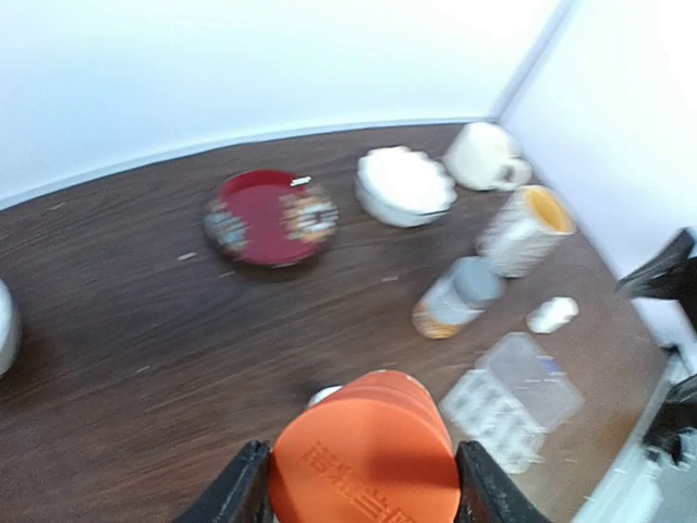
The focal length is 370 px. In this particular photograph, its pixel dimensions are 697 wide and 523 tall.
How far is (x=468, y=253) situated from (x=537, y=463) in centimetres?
31.8

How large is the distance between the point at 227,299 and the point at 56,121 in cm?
33.8

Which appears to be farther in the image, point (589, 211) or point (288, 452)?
point (589, 211)

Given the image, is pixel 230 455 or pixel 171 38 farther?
pixel 171 38

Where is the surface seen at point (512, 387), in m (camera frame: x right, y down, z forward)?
(0.186, 0.139, 0.405)

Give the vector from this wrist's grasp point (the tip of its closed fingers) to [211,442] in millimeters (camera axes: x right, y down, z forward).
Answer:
(-141, 108, 211)

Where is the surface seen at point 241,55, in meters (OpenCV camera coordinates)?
(-0.161, -0.298, 0.426)

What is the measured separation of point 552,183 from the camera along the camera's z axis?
0.784 meters

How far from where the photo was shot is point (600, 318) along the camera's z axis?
1.859ft

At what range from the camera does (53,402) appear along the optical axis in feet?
0.865

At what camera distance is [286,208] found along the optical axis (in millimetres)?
470

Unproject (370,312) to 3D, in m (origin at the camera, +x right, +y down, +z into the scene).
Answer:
(0.014, 0.047, 0.434)

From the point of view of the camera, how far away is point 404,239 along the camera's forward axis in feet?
1.684

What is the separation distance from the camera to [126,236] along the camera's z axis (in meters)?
0.384

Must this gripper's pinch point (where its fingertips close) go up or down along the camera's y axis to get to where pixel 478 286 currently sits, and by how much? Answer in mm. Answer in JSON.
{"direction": "up", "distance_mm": 40}

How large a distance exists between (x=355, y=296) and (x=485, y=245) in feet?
0.713

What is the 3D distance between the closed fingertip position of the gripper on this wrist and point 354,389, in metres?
0.022

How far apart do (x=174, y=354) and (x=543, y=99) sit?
88.8 centimetres

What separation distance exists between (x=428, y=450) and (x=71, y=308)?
1.341 ft

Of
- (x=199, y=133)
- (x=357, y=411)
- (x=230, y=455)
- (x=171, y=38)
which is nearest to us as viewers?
(x=357, y=411)

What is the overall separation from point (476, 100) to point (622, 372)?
66.8 centimetres

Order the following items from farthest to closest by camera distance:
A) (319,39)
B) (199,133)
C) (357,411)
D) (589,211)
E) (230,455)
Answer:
1. (589,211)
2. (199,133)
3. (319,39)
4. (230,455)
5. (357,411)

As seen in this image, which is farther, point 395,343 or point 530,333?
point 530,333

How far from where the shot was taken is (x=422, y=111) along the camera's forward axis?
2.376 feet

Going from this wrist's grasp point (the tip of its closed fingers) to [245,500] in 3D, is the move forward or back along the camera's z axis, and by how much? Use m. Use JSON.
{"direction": "back", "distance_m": 0.024}

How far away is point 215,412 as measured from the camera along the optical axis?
320mm

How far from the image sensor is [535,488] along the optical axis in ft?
1.201
